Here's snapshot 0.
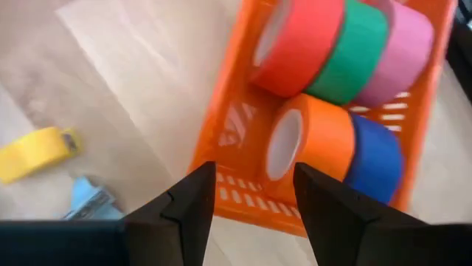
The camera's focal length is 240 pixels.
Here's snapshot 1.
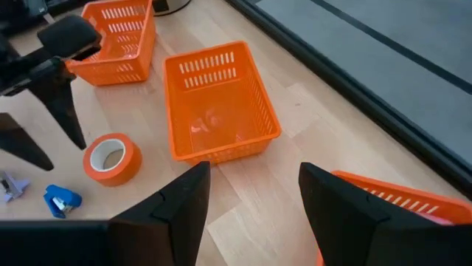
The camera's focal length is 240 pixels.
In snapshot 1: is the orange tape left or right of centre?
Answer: left
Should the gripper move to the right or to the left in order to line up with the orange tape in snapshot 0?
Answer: right
